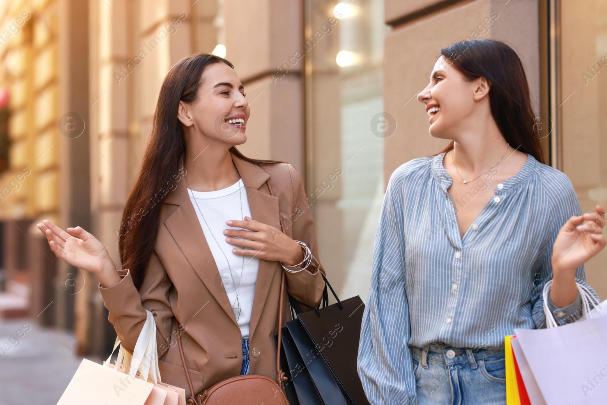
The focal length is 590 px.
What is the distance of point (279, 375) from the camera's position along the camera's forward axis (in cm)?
227

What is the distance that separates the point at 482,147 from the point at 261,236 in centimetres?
91

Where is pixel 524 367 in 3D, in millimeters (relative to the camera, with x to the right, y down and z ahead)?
(615, 460, 1643)

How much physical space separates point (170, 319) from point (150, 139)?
2.54 ft

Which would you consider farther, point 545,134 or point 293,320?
point 545,134

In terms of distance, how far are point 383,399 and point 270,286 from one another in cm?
73

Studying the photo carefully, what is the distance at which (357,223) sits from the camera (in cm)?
437

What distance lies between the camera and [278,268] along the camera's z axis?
2.43 metres

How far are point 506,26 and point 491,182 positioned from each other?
4.20 ft

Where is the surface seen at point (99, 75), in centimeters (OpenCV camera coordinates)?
(-295, -184, 857)

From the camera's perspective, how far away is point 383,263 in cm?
198

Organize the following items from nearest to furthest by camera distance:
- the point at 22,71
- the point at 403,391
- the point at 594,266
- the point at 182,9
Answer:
1. the point at 403,391
2. the point at 594,266
3. the point at 182,9
4. the point at 22,71

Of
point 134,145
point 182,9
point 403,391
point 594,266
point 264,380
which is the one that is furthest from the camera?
point 134,145

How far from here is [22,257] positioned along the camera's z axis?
44.6ft

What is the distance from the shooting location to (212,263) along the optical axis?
2315 millimetres

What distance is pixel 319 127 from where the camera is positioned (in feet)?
15.9

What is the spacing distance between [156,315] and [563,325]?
145 cm

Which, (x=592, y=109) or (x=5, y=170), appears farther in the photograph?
(x=5, y=170)

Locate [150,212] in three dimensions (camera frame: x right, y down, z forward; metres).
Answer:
(-0.61, 0.04, 2.33)

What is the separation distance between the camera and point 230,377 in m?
2.23

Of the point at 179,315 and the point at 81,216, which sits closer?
the point at 179,315

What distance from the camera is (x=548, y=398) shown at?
1.57m

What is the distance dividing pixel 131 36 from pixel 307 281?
6760mm
